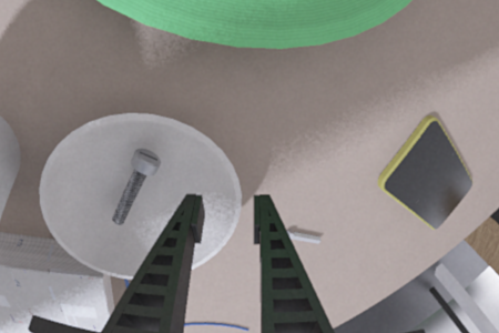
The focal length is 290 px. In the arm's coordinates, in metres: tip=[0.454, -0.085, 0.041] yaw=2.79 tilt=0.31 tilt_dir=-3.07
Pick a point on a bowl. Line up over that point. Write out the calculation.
Bowl: at (102, 178)
Going straight down, the gripper lands at: (213, 160)
Error right in the picture ≈ -0.064 m
Error up in the picture ≈ -0.009 m
Picture right, in the arm's axes = (cos(yaw), sin(yaw)) = (cos(2.79), sin(2.79)) = (-0.939, 0.344)
Picture up, in the arm's axes = (-sin(yaw), cos(yaw)) = (-0.344, -0.939)
Move = error right × picture right + error up × picture up = -0.064 × (-0.939, 0.344) + (-0.009) × (-0.344, -0.939) = (0.063, -0.014) m
Goal = tip + move = (0.454, -0.085) + (0.063, -0.014) = (0.517, -0.099) m
Length of the move = √(0.063² + (-0.014)²) = 0.065 m
Already lined up (within 0.02 m)? 0.065 ≥ 0.02, so no
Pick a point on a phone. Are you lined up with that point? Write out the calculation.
Phone: at (427, 174)
Going straight down, the gripper lands at: (213, 160)
Error right in the picture ≈ 0.187 m
Error up in the picture ≈ -0.051 m
Picture right, in the arm's axes = (cos(yaw), sin(yaw)) = (cos(2.79), sin(2.79)) = (-0.939, 0.344)
Picture up, in the arm's axes = (-sin(yaw), cos(yaw)) = (-0.344, -0.939)
Move = error right × picture right + error up × picture up = 0.187 × (-0.939, 0.344) + (-0.051) × (-0.344, -0.939) = (-0.158, 0.112) m
Goal = tip + move = (0.454, -0.085) + (-0.158, 0.112) = (0.296, 0.027) m
Length of the move = √((-0.158)² + 0.112²) = 0.194 m
Lined up (within 0.02 m)? 0.194 ≥ 0.02, so no
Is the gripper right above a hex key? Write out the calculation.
Hex key: at (303, 236)
Going straight down, the gripper lands at: (213, 160)
Error right in the picture ≈ 0.067 m
Error up in the picture ≈ -0.088 m
Picture right, in the arm's axes = (cos(yaw), sin(yaw)) = (cos(2.79), sin(2.79)) = (-0.939, 0.344)
Picture up, in the arm's axes = (-sin(yaw), cos(yaw)) = (-0.344, -0.939)
Move = error right × picture right + error up × picture up = 0.067 × (-0.939, 0.344) + (-0.088) × (-0.344, -0.939) = (-0.033, 0.106) m
Goal = tip + move = (0.454, -0.085) + (-0.033, 0.106) = (0.421, 0.021) m
Length of the move = √((-0.033)² + 0.106²) = 0.111 m
Lined up (within 0.02 m)? 0.111 ≥ 0.02, so no
